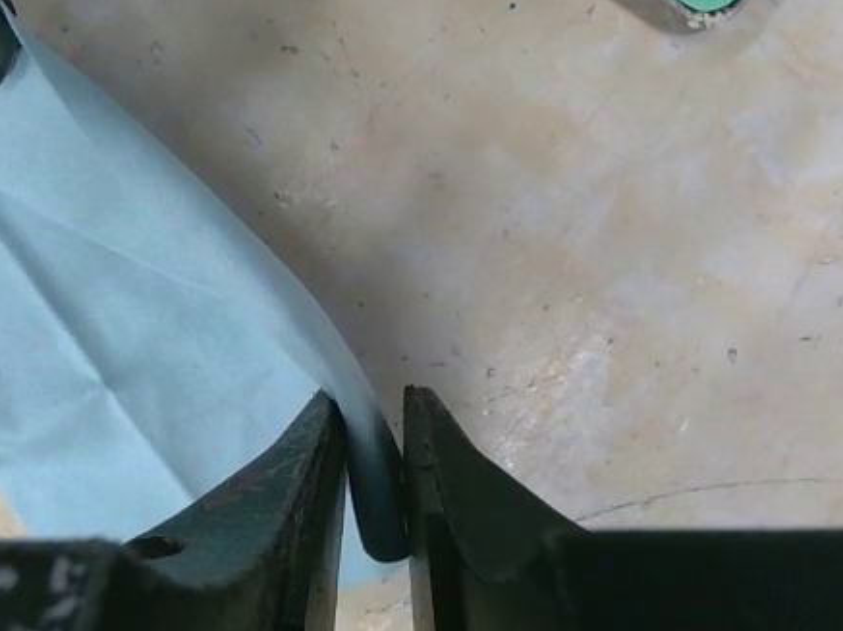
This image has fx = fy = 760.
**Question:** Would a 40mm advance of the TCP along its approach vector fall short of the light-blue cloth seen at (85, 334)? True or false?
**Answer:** False.

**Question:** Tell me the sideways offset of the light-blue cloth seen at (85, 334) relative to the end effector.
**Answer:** Left 6.4cm.

